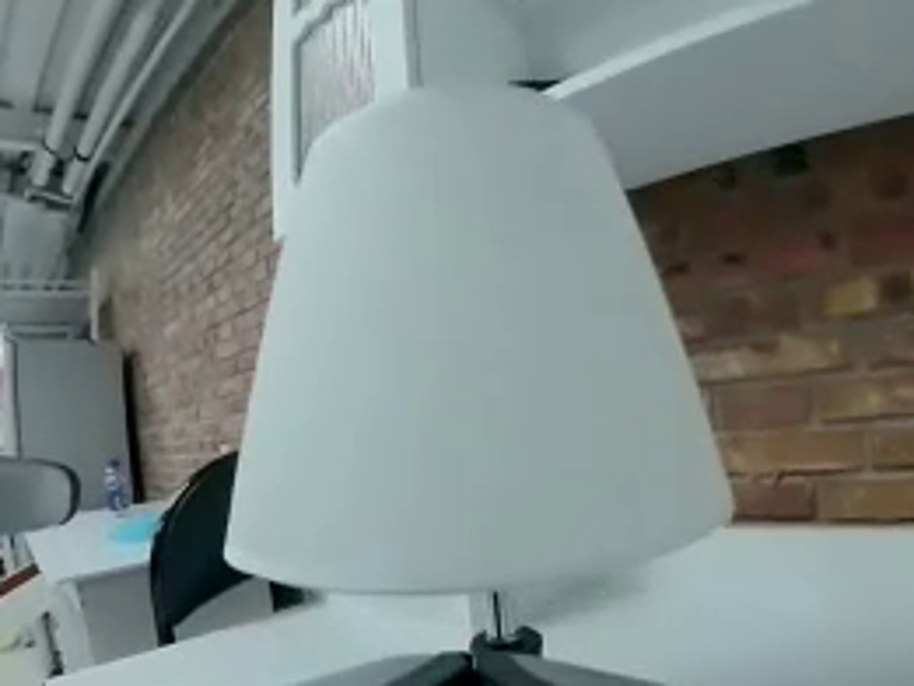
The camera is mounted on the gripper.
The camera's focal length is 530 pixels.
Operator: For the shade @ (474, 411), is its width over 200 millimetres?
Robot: No
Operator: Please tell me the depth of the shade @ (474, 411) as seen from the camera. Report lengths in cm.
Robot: 15.0 centimetres
